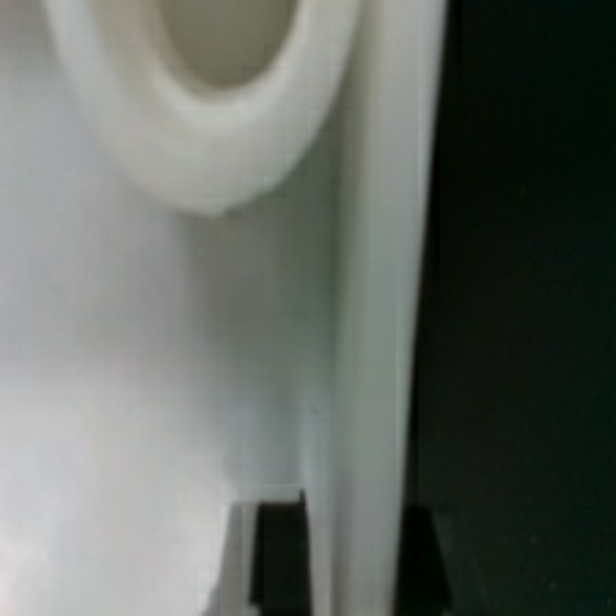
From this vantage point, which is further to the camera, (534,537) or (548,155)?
(534,537)

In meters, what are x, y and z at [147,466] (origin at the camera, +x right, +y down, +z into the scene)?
(-0.046, 0.025, 0.120)

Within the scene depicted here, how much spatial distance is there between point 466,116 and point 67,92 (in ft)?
0.32

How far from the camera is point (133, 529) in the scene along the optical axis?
124mm

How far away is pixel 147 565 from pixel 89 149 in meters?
0.07

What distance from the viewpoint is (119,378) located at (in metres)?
0.12

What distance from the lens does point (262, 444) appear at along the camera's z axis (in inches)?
3.53

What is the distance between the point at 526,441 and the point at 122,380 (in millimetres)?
116

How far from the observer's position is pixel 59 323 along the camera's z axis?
0.11m

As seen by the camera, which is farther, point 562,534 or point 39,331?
point 562,534

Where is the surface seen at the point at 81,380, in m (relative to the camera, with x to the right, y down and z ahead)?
(-0.061, 0.012, 0.115)

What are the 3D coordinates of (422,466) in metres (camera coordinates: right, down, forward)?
(0.032, 0.027, 0.127)

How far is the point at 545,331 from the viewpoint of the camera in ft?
0.41

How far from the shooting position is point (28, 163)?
0.10 metres

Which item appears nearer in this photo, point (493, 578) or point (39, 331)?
point (39, 331)

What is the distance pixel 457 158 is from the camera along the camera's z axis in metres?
0.11

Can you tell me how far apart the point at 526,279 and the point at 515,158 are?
0.78 inches

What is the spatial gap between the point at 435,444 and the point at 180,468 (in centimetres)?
7.3

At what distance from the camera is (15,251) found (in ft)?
0.35

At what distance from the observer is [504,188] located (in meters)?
0.12
